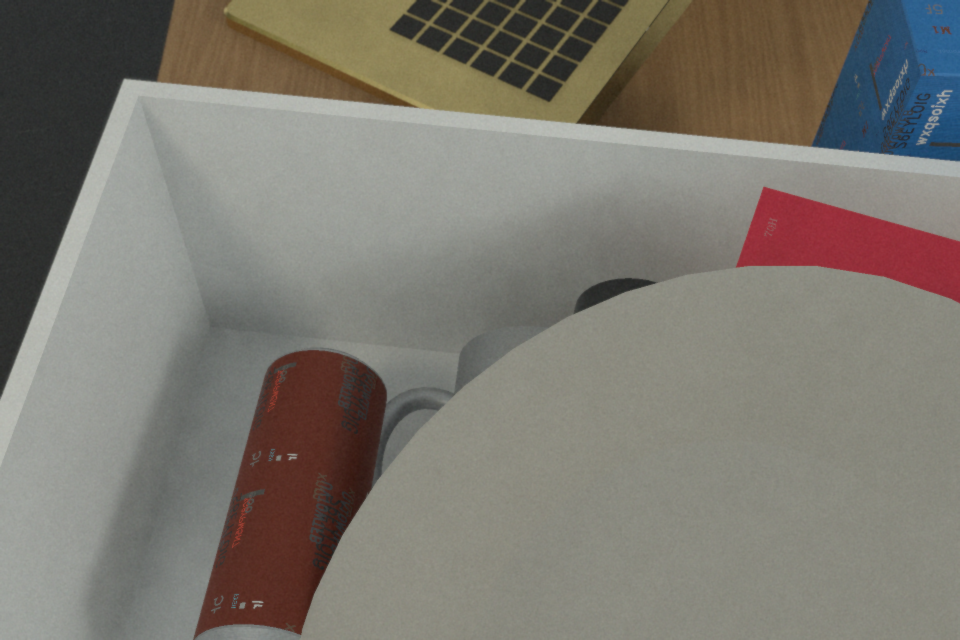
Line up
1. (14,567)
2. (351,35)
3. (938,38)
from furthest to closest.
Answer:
(351,35) → (938,38) → (14,567)

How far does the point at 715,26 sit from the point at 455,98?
0.180 m

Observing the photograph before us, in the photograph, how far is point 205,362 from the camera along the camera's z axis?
581 mm

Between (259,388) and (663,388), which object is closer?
(663,388)

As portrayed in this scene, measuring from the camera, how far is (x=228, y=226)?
0.518 m

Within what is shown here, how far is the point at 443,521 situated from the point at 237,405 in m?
0.193

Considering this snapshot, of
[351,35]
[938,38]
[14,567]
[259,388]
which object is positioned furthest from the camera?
[351,35]

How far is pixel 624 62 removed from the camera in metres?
0.557

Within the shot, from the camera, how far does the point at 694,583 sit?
1.161 feet

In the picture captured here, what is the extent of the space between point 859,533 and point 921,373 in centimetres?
5.1

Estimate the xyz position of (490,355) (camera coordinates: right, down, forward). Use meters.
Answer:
(0.005, 0.016, 0.510)

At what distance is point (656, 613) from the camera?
13.96 inches

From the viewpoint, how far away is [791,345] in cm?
37.4

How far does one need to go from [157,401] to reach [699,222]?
9.85 inches

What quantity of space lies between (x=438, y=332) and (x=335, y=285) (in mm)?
58

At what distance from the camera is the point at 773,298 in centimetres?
38.2

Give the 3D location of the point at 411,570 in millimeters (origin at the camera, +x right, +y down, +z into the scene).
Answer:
(-24, 87, 403)

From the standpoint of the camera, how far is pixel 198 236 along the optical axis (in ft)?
1.729

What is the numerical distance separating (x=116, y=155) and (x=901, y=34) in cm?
30.4

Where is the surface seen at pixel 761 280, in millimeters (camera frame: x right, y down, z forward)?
(94, -13, 386)

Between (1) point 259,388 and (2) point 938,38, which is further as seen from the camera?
(1) point 259,388

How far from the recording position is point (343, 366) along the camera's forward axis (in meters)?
0.475
